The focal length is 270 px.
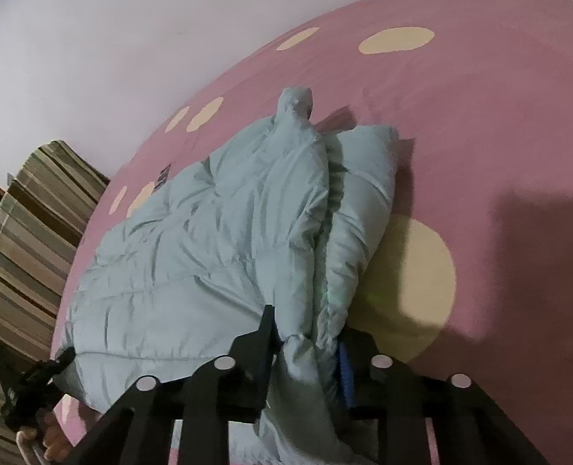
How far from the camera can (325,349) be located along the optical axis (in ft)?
0.284

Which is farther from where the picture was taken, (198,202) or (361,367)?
(198,202)

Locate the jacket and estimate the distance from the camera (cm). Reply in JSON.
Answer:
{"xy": [223, 242], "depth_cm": 16.2}

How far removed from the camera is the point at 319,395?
0.077m

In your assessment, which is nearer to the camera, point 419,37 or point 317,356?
point 317,356

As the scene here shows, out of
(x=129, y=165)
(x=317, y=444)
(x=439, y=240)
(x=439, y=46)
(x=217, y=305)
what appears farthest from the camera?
(x=129, y=165)

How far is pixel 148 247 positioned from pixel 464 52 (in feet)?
1.155

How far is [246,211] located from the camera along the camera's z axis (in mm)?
158

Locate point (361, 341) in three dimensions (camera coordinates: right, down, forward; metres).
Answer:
(0.026, 0.038, 0.083)

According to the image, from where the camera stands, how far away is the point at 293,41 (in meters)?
0.413

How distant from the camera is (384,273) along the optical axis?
0.113 m

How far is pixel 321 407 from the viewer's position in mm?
76

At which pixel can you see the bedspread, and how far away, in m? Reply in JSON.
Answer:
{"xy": [515, 131], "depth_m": 0.100}

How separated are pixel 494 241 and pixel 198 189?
0.740 ft

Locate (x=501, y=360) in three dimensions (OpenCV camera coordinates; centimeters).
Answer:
(7.9, 4.7, 6.4)

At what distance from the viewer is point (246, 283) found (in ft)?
0.443

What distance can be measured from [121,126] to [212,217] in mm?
820

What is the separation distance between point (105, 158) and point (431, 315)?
1114mm

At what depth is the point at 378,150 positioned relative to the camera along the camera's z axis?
0.125 m
